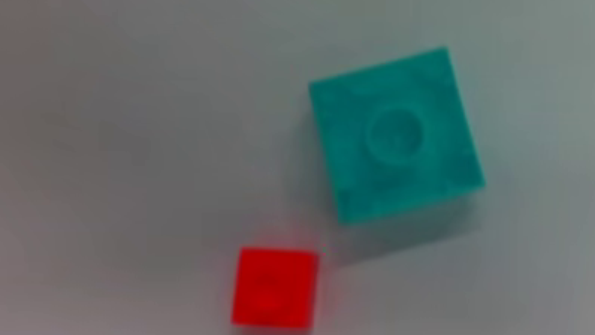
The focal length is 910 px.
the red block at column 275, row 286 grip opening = 2 cm.
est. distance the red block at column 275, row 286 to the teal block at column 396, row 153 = 4 cm.
